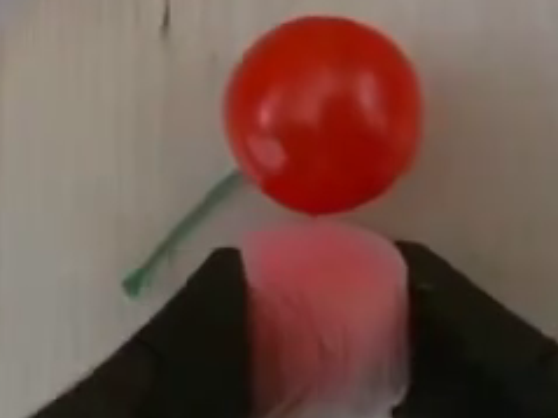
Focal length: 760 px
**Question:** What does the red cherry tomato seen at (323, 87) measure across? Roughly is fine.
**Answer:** 1 inch

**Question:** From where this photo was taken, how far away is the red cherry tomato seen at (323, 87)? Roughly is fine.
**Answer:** 3 inches

